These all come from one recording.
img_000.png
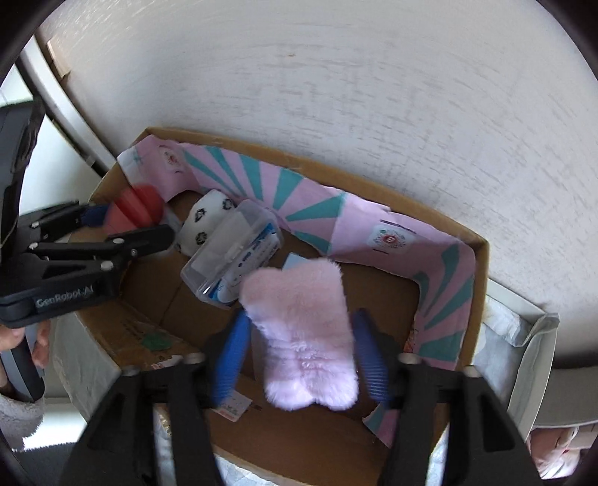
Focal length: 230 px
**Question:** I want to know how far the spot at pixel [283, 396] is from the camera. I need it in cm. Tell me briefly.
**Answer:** Around 9.3 centimeters.

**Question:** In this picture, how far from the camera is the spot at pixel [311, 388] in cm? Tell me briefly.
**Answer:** It's roughly 9.7 centimeters from the lens.

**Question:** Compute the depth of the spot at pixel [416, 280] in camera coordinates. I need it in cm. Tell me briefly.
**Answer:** Roughly 18.6 centimeters.

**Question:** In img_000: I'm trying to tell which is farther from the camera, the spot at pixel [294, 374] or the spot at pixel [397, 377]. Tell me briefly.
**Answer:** The spot at pixel [294, 374].

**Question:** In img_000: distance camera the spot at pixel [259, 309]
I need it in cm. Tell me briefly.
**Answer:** The spot at pixel [259, 309] sits about 10.7 centimeters away.

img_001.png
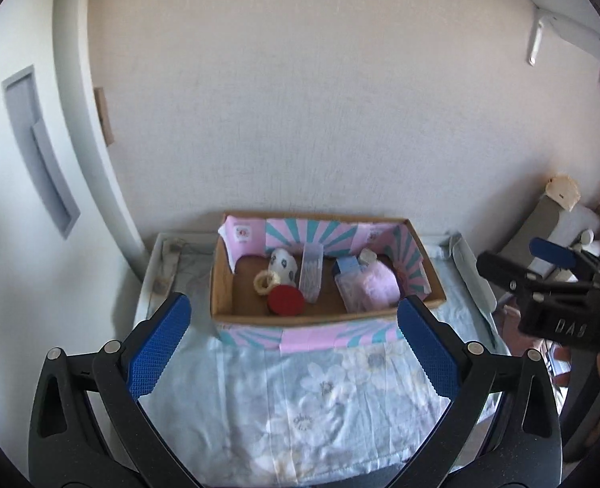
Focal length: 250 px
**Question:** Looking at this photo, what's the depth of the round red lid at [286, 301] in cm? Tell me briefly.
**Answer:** It's about 35.1 centimeters away.

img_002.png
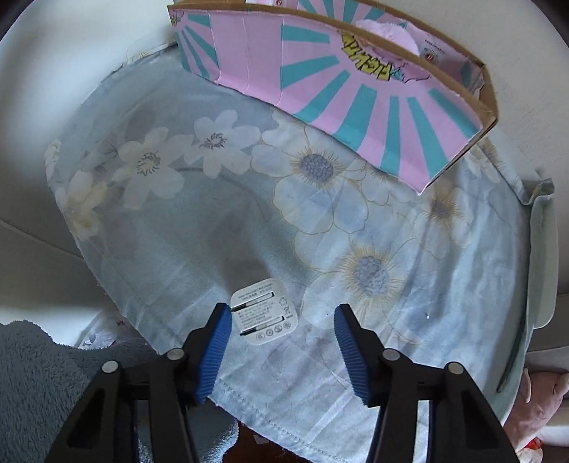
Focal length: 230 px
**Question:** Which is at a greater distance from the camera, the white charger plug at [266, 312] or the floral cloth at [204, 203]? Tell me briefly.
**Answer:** The farther one is the floral cloth.

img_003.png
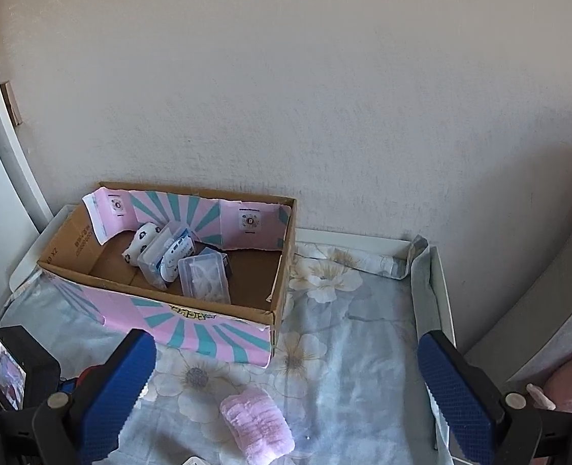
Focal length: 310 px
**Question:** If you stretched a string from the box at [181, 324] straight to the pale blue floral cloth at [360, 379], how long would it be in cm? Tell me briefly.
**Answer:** Straight line: 19.2 centimeters.

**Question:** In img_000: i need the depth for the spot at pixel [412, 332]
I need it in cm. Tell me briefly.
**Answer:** Maybe 16.9 centimeters.

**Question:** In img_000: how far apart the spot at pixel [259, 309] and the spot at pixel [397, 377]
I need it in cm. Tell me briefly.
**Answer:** Just about 6.9 centimeters.

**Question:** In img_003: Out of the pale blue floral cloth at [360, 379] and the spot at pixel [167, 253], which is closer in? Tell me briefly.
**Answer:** The pale blue floral cloth at [360, 379] is closest.

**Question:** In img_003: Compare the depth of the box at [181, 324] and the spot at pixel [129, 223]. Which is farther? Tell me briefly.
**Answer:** It would be the spot at pixel [129, 223].

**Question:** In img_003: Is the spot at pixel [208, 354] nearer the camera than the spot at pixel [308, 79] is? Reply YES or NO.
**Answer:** NO

